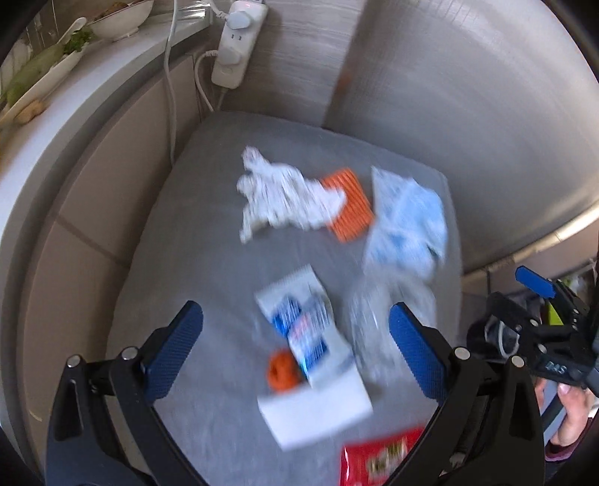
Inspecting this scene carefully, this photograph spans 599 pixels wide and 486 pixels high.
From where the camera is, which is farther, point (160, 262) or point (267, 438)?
point (160, 262)

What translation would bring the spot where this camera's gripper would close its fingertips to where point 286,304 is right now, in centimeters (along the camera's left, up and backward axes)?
(0.8, -2.2, -8.3)

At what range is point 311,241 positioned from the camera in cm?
26.2

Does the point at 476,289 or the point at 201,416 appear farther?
the point at 476,289

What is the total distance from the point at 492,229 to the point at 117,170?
83.7 cm

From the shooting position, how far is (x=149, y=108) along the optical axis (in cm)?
21.0

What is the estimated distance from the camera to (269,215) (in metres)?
0.236

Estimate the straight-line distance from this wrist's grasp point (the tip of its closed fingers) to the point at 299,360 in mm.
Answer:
87

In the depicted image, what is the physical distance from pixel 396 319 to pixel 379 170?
0.274 metres

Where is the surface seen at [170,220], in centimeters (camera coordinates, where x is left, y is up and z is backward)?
(14.7, 2.8, -24.5)

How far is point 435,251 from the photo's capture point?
9.30 inches

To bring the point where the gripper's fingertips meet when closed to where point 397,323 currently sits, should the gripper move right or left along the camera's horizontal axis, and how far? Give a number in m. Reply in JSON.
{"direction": "right", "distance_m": 0.049}

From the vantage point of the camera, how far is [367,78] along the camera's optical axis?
277 mm

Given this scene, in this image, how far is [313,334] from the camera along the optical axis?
7.70 inches

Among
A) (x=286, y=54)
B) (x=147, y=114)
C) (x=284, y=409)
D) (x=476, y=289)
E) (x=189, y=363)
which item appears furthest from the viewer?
(x=476, y=289)

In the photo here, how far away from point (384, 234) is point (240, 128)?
0.259m

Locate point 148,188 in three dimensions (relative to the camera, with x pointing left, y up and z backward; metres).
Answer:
(0.212, 0.081, -0.278)

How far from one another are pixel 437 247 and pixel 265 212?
203 mm

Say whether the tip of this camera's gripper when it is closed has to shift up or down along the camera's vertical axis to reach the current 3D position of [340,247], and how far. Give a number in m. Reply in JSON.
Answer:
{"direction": "up", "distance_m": 0.031}

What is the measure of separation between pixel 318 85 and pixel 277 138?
12.3 cm

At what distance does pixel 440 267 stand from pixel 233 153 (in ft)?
1.088

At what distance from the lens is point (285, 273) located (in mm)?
243

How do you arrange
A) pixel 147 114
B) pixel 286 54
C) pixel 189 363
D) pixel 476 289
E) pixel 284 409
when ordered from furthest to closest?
pixel 476 289 > pixel 286 54 > pixel 147 114 > pixel 189 363 > pixel 284 409

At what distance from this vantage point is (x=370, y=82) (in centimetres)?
28.1

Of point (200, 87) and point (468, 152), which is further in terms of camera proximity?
point (468, 152)

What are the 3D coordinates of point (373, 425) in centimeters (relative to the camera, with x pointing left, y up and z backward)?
(-8.9, -20.7, -19.1)

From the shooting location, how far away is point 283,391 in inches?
7.05
